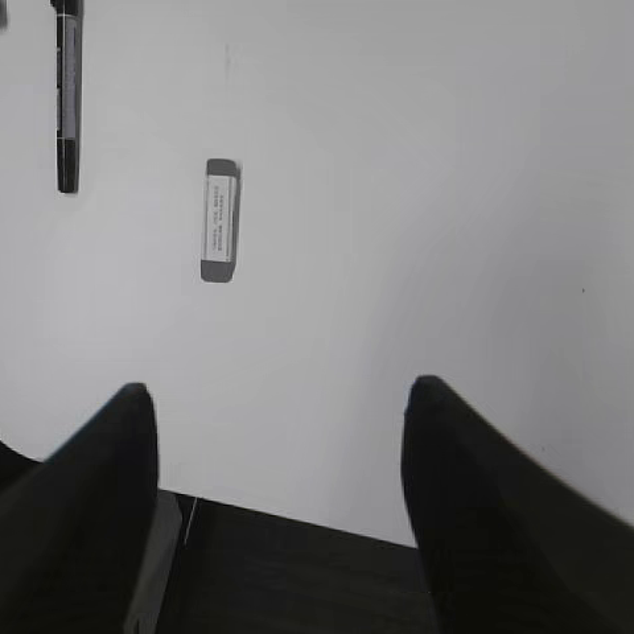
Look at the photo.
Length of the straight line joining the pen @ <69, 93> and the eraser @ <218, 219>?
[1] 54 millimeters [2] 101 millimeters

[2]

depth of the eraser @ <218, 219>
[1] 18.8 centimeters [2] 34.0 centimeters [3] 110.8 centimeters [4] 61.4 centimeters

[2]

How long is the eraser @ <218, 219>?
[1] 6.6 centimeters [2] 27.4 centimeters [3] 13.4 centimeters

[1]

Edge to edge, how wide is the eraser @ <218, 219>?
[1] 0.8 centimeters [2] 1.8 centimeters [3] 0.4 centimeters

[2]

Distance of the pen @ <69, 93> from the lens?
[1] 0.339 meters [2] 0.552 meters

[1]

